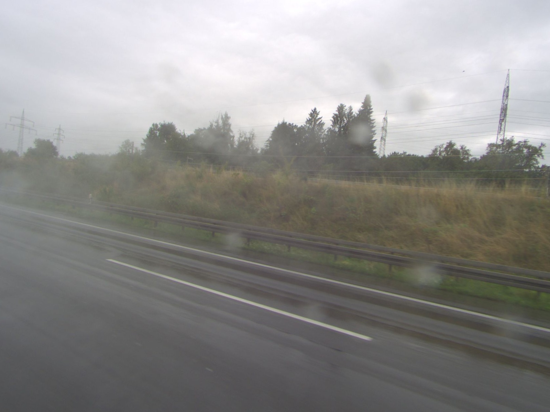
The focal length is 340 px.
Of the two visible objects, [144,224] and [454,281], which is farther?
[144,224]

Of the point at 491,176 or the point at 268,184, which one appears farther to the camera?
the point at 491,176

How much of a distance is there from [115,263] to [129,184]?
22.5 metres

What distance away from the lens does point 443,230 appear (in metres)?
14.5

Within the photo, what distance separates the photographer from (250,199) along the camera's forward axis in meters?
21.5

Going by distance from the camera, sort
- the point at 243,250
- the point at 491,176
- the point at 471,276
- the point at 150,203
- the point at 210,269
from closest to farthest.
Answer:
the point at 210,269 < the point at 471,276 < the point at 243,250 < the point at 150,203 < the point at 491,176

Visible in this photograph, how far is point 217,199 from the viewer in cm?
2209

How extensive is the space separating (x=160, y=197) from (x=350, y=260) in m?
15.1

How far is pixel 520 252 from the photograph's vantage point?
42.4 feet

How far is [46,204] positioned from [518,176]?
232 ft

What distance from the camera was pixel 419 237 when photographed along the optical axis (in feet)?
48.6

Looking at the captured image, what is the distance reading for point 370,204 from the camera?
18.6 metres

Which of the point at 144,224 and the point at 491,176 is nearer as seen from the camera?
the point at 144,224

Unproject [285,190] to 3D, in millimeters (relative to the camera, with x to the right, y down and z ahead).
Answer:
(651, -981, 21741)

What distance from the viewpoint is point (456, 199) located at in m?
16.8

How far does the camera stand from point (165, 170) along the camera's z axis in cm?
2978

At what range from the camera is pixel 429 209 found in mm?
16877

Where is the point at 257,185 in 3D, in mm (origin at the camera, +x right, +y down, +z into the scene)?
(-1183, -1359, 23330)

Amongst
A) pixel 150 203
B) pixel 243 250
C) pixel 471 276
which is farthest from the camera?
pixel 150 203

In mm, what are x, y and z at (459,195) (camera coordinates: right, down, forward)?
(9629, -537, 17804)

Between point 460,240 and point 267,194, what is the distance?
11064mm

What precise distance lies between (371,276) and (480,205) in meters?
8.06

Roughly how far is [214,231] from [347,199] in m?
7.32
